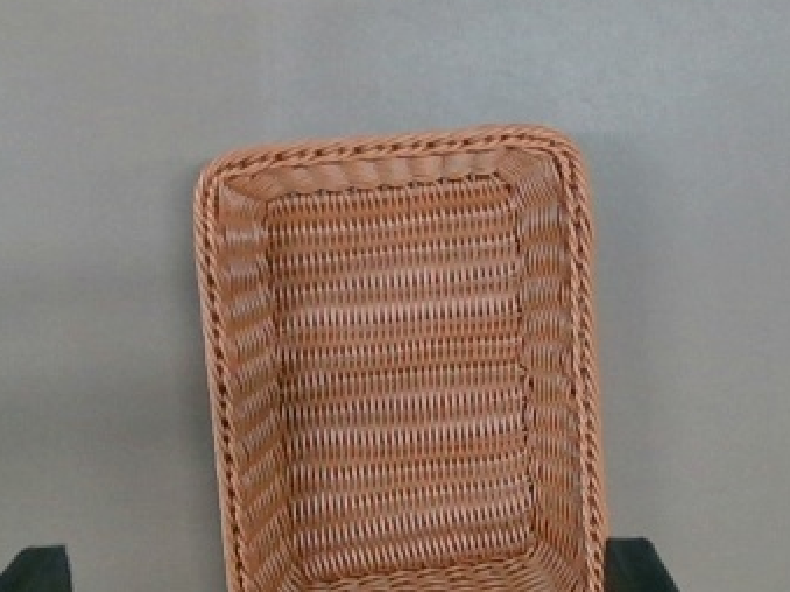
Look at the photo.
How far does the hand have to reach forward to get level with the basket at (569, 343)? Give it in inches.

Still 15.8 in.

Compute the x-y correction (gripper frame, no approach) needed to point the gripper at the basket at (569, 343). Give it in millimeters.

The sideways and vertical offset from the gripper's axis to the basket at (569, 343) is 122 mm right and 59 mm down.

